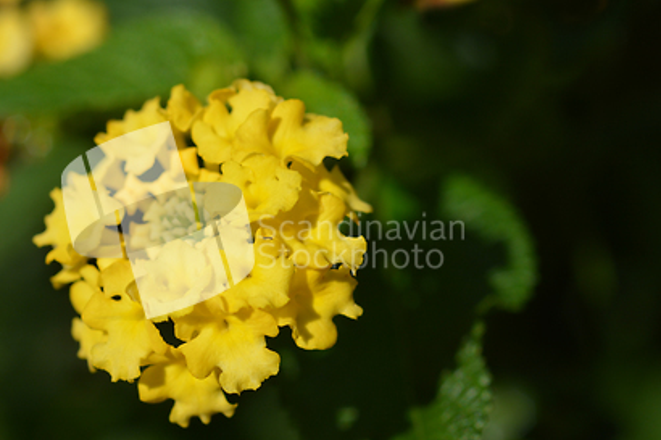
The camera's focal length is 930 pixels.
For my lab report, what is the width of the yellow lantana flower cluster at pixel x=279, y=242? Roughly is fine.

approximately 32 mm

Figure out whether the yellow flower petal at pixel x=229, y=347 or the green leaf at pixel x=105, y=73 is nearer the camera.

the yellow flower petal

Please give distance of the yellow flower petal at pixel x=229, y=347 from the green leaf at pixel x=105, y=73. Roughly is fine.

approximately 46 mm

